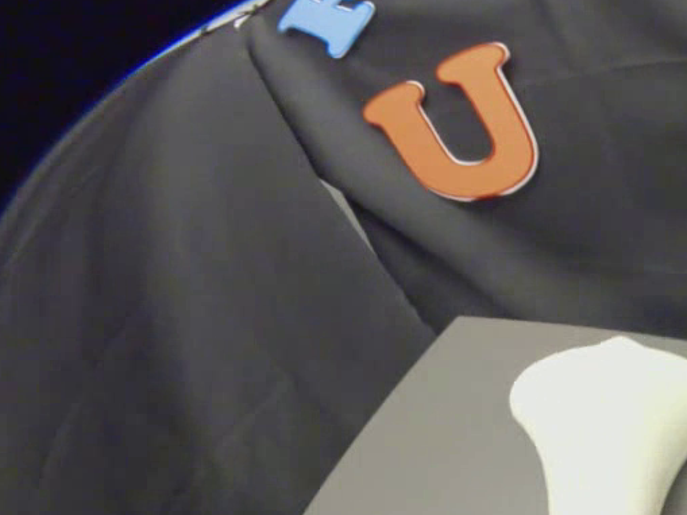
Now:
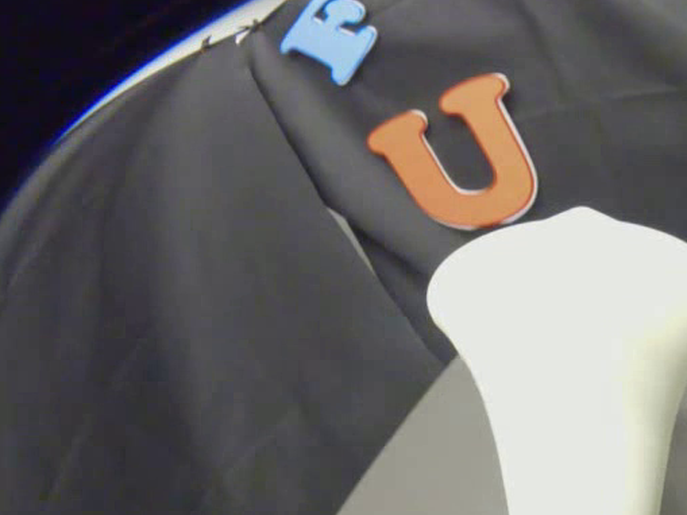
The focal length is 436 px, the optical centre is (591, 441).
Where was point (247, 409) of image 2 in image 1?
[237, 385]
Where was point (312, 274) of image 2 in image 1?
[306, 247]
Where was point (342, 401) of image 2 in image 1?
[334, 376]
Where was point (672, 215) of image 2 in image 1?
[681, 190]
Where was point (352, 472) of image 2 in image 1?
[344, 448]
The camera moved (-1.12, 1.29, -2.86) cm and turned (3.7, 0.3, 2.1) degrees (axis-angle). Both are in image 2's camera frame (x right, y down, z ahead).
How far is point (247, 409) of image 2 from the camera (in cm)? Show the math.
In image 1: (237, 385)
Lens distortion: too large to triangulate
Depth by eye ≈ 62.4 cm
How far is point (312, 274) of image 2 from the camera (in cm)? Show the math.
In image 1: (306, 247)
Lens distortion: too large to triangulate
Depth by eye ≈ 63.0 cm
